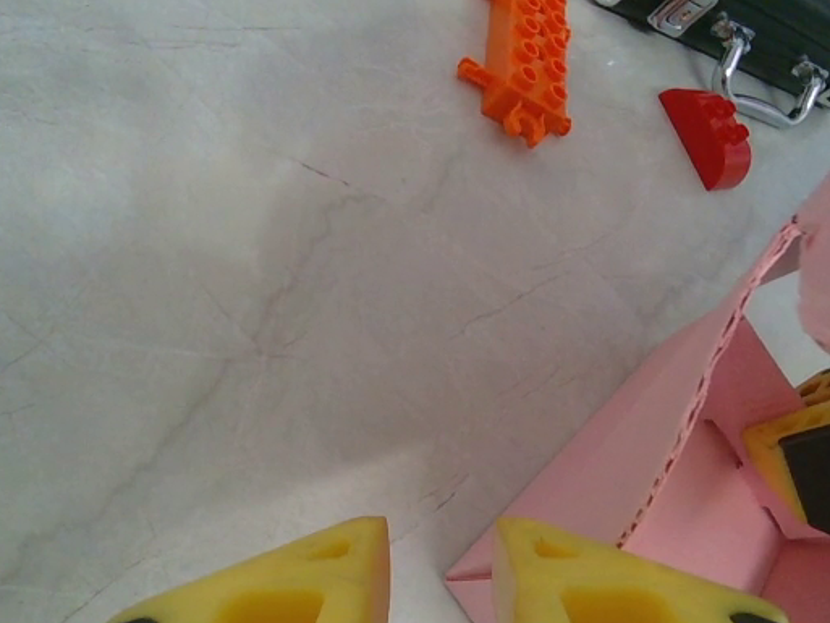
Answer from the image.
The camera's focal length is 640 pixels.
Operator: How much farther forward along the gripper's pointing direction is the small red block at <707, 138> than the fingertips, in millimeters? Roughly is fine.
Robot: 287 millimeters
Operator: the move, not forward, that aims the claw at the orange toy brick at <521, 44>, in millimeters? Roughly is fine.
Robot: 36 millimeters to the right / 57 millimeters up
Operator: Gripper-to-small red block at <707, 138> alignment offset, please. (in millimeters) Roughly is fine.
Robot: 150 millimeters to the right / 6 millimeters up
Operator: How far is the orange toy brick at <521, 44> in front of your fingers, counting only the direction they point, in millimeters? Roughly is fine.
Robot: 223 millimeters
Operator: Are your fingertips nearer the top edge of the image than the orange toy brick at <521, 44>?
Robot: no
